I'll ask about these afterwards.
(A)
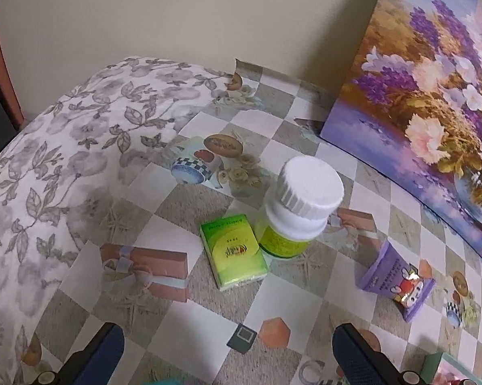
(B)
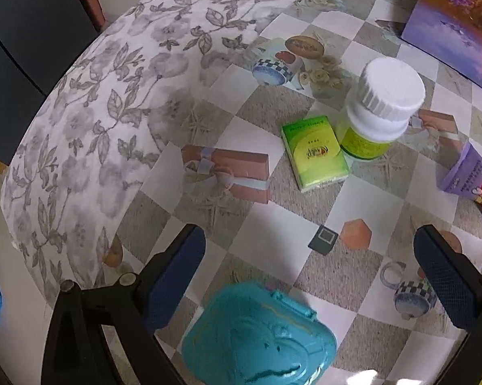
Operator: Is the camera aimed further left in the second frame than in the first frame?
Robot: yes
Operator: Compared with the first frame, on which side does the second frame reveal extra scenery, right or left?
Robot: left
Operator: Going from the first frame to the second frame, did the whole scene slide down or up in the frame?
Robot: up
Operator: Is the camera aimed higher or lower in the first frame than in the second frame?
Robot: higher
